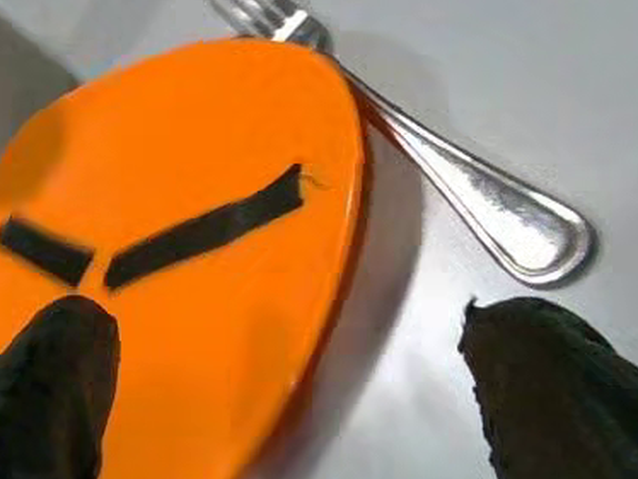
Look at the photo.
Prompt: how much behind pixel (x=516, y=311) is pixel (x=299, y=333)
Give it in m. Format: JSON
Response: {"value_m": 0.082}

Prompt: how much behind pixel (x=548, y=413) is pixel (x=40, y=65)
Give it in m. Format: JSON
Response: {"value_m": 0.268}

Prompt: how much behind pixel (x=608, y=80) is pixel (x=106, y=229)
Give it in m. Format: JSON
Response: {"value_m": 0.063}

Prompt: please estimate depth for pixel (x=386, y=51)
Give it in m. Format: JSON
Response: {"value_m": 0.237}

Prompt: Distance of pixel (x=608, y=80) relative to pixel (x=40, y=65)? Give it in m. Format: JSON
Response: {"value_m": 0.279}

